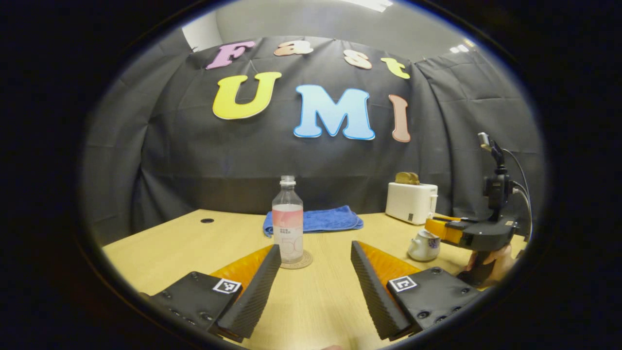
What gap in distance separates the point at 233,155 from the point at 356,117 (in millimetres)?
591

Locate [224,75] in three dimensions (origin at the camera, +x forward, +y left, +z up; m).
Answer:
(0.554, 0.468, 0.622)

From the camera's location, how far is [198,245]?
1.000ft

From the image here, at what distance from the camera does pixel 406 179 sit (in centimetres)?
57.0

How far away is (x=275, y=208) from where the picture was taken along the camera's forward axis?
0.29m

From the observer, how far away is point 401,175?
0.60 m

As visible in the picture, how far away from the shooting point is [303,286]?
0.22 meters

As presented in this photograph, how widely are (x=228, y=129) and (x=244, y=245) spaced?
1.767 feet

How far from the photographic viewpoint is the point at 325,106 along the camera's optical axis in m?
0.64

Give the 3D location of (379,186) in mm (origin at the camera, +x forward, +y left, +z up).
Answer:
(717, -338, -51)

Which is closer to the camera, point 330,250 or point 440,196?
point 330,250

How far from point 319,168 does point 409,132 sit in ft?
1.94

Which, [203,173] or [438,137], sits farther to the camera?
[438,137]

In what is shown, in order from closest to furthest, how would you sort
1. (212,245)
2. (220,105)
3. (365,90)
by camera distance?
1. (212,245)
2. (220,105)
3. (365,90)

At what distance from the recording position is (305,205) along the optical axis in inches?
26.23

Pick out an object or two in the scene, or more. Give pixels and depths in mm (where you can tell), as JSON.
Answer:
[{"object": "round coaster", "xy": [299, 265], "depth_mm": 287}, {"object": "clear water bottle", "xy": [288, 218]}, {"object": "small white teapot", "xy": [422, 247], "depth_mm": 246}]

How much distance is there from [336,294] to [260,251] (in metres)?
0.18

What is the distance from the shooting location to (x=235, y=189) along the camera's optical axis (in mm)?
620
